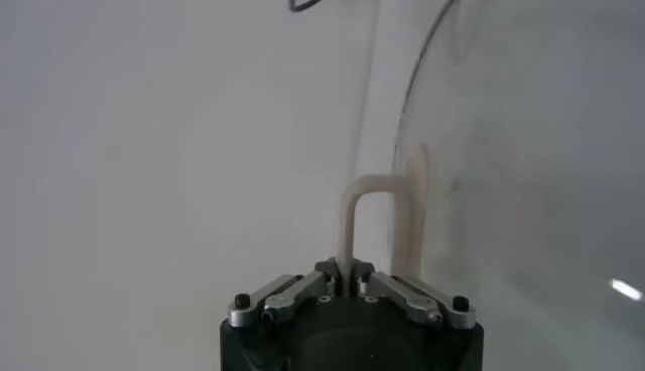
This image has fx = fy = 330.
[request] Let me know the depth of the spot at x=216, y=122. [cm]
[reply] About 44.9 centimetres
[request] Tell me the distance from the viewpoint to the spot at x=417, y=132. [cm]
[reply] About 30.3 centimetres
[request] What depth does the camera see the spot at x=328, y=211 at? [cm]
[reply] About 52.3 centimetres
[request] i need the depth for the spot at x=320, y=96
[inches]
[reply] About 17.8 inches
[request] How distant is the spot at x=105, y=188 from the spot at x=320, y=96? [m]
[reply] About 0.330 metres
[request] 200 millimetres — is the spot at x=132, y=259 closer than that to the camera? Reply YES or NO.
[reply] NO
